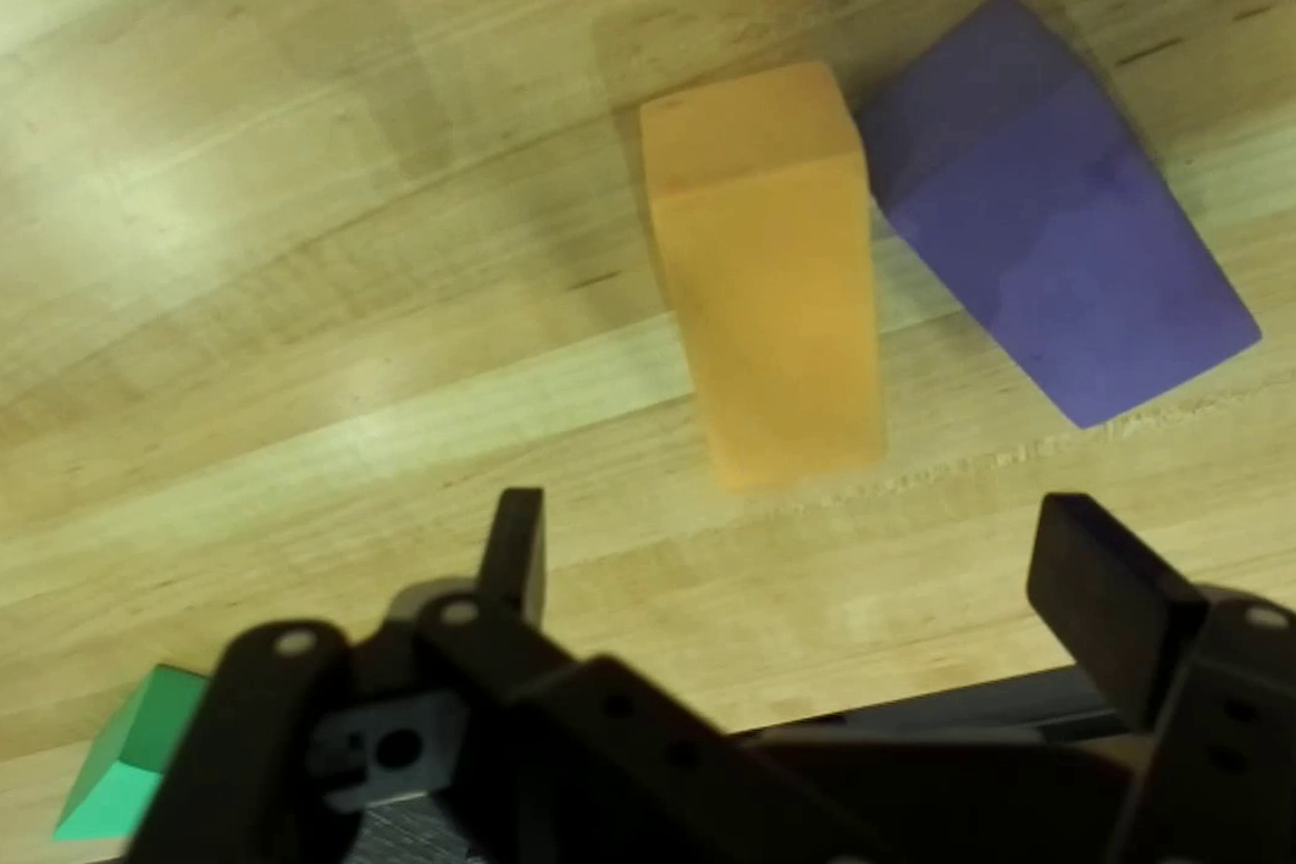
Question: If the camera were level and pointing due south, would the green triangular block seen at (136, 740) be toward the west or east?
Answer: East

Question: If this photo were converted to a disparity image with closer points shown lighter, which would be lighter, the green triangular block seen at (136, 740) or the purple block seen at (1020, 190)?
Answer: The purple block

Question: In this photo, which way should my eyes move to go from the green triangular block seen at (136, 740) to the purple block seen at (1020, 190), left or right?
Answer: Right

Question: Pulling the purple block seen at (1020, 190) to centre it in the picture: is the leading edge its right or left side?
Answer: Left

